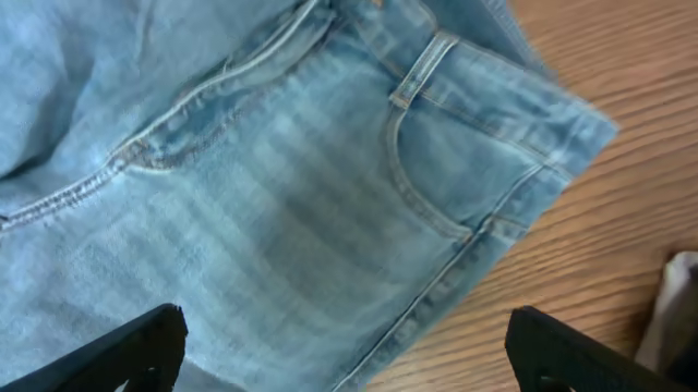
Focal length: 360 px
1. Checking: how far is the spot at pixel <181, 197> from the spot at pixel <231, 248>?
A) 9.6 centimetres B) 4.5 centimetres
B) 4.5 centimetres
2. Estimate the distance between the camera and the spot at pixel <181, 197>.
A) 12.6 centimetres B) 22.1 centimetres
B) 22.1 centimetres
3. Give the depth of the spot at pixel <231, 248> relative to the camera.
A) 22.6 centimetres B) 48.4 centimetres C) 222.1 centimetres D) 103.7 centimetres
A) 22.6 centimetres
4. How far do you reckon the spot at pixel <183, 304> is from the spot at pixel <37, 48>?
A) 35.2 centimetres B) 17.2 centimetres C) 24.6 centimetres
B) 17.2 centimetres
5. Estimate the camera's range to the spot at pixel <404, 231>.
A) 42.0 centimetres B) 23.1 centimetres C) 12.7 centimetres
B) 23.1 centimetres
6. What's the range from the camera to the spot at pixel <183, 304>?
A) 22.8 centimetres B) 47.5 centimetres
A) 22.8 centimetres
